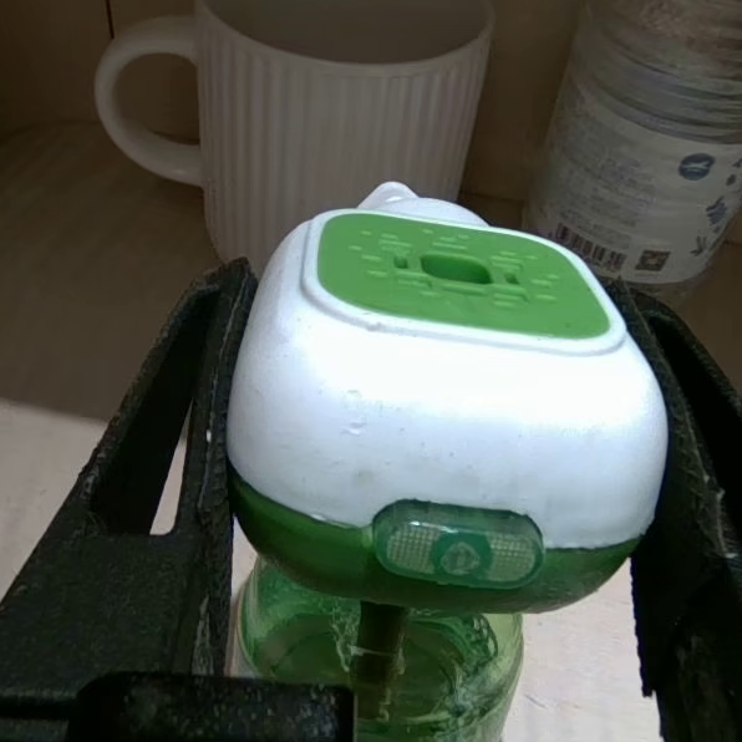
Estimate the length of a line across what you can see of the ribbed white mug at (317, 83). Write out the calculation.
Real span ≈ 14.1 cm
Edges: (127, 155), (492, 18)
Apparent span = sqrt((492 - 127)^2 + (155 - 18)^2) = 390 px
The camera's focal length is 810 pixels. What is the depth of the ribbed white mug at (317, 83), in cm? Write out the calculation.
Depth = focal length * real span / apparent span = 810 * 14.1 / 390 = 29.3 cm
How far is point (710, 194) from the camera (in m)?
0.26
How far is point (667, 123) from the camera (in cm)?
24.7
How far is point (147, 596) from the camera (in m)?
0.07
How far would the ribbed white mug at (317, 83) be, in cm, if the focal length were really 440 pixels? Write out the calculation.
Depth = focal length * real span / apparent span = 440 * 14.1 / 390 = 15.9 cm
